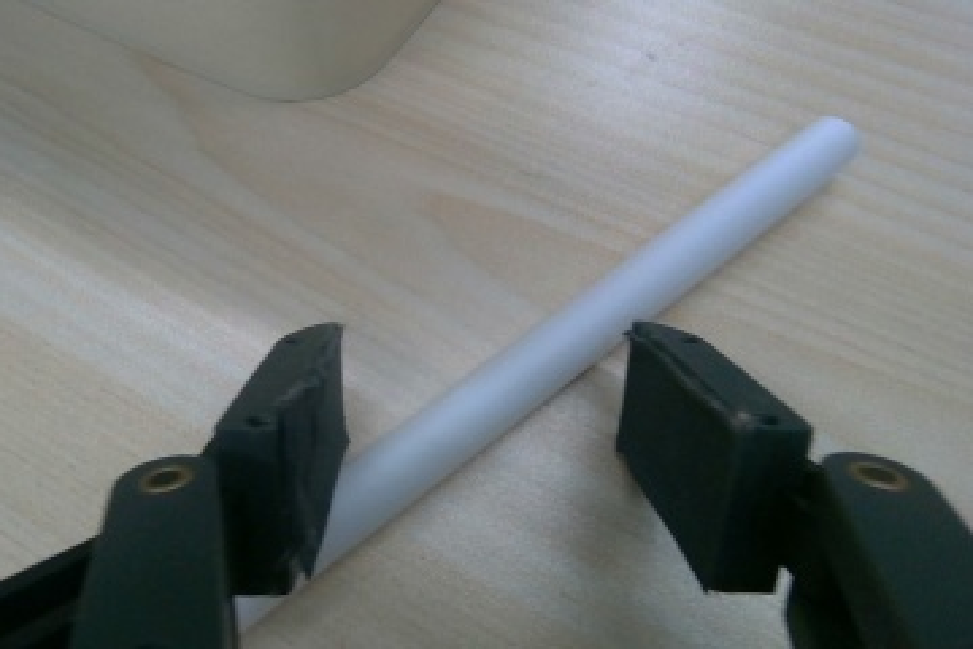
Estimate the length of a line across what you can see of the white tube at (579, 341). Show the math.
Actual size ≈ 1.2 cm
Opposite edges: (559, 314), (596, 364)
Size in pixels = √((596 - 559)² + (364 - 314)²) = 62 px
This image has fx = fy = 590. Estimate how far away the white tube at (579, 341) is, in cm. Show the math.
Distance from the camera = focal length × actual size / size in pixels = 590 × 1.2 / 62 = 11.4 cm
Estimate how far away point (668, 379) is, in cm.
7.9
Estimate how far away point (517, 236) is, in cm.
12.7
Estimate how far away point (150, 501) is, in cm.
6.1
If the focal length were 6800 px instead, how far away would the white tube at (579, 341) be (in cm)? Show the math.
Distance from the camera = focal length × actual size / size in pixels = 6800 × 1.2 / 62 = 131.6 cm
